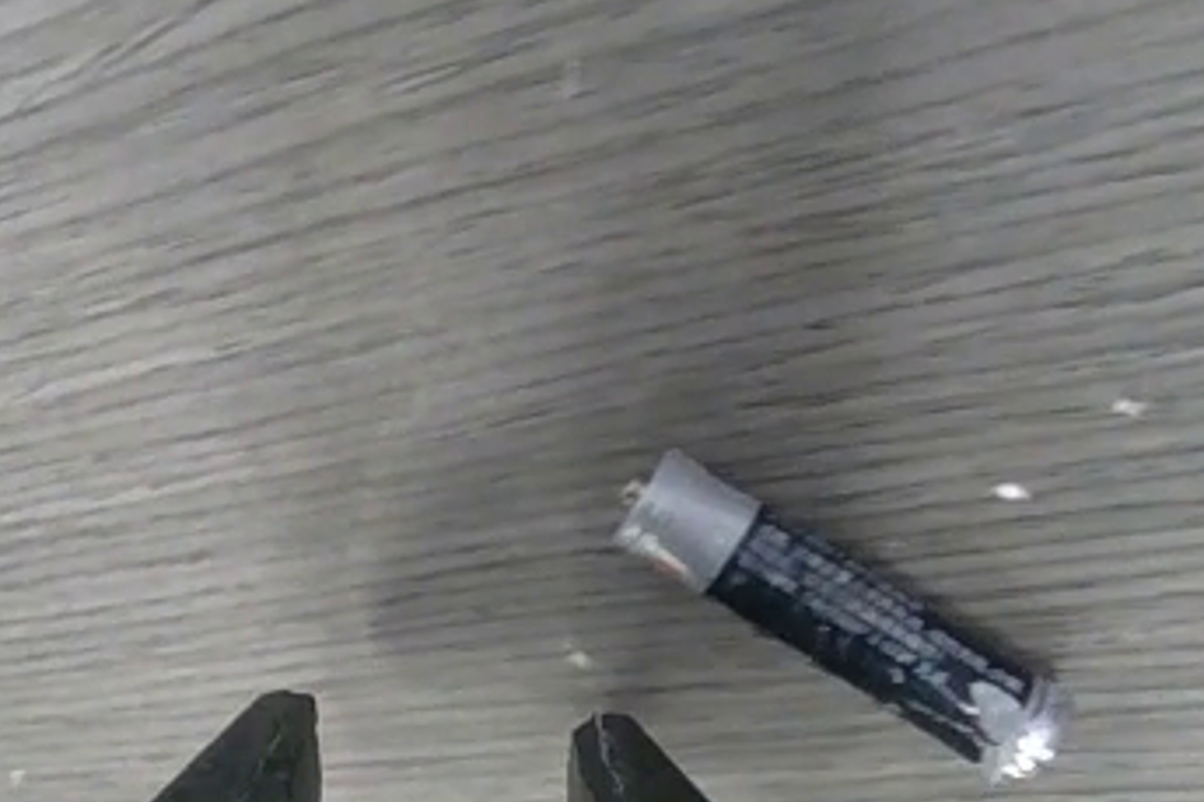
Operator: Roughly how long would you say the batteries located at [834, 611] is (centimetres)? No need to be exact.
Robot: 5 centimetres
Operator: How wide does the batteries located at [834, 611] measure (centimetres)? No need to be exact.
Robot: 1 centimetre
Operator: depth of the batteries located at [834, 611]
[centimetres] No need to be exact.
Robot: 14 centimetres
